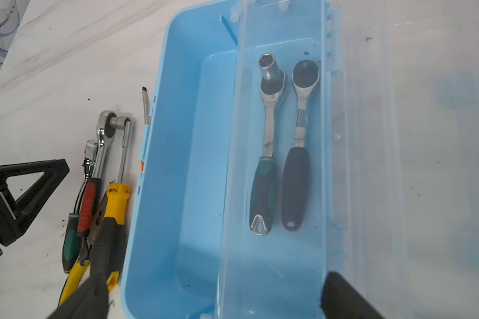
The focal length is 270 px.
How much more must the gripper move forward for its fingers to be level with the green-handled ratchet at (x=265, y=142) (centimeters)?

16.6

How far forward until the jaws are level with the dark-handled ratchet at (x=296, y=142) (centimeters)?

15.2

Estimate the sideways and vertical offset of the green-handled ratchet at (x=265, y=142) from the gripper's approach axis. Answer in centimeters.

right by 5.3, then down by 3.3

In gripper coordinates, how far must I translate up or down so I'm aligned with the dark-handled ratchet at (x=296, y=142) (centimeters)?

down by 2.6

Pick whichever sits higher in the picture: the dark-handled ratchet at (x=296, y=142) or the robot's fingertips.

the dark-handled ratchet at (x=296, y=142)

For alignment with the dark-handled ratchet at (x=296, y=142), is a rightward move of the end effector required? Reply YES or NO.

YES

